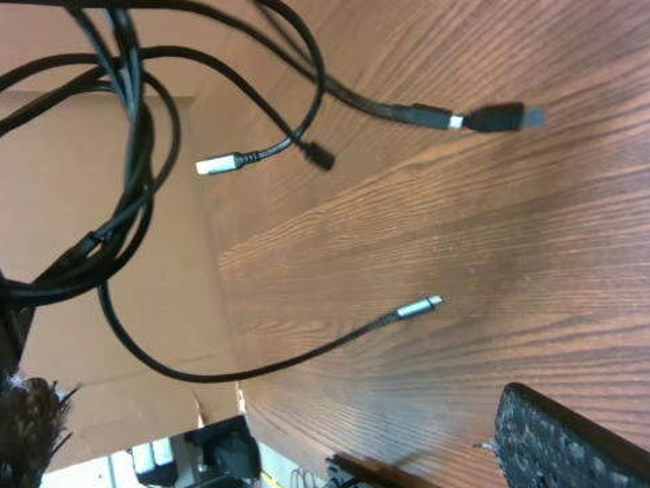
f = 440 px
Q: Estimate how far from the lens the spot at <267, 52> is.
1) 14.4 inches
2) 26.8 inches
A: 2) 26.8 inches
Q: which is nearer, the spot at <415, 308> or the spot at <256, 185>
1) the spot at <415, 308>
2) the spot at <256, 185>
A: 1) the spot at <415, 308>
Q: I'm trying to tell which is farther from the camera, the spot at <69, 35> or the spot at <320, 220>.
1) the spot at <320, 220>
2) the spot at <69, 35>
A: 2) the spot at <69, 35>
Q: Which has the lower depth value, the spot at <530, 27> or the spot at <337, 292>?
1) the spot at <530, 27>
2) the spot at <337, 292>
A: 1) the spot at <530, 27>
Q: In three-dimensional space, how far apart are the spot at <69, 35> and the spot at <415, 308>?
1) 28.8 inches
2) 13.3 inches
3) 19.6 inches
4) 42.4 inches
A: 1) 28.8 inches
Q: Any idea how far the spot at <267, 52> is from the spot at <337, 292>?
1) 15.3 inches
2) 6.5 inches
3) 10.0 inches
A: 1) 15.3 inches
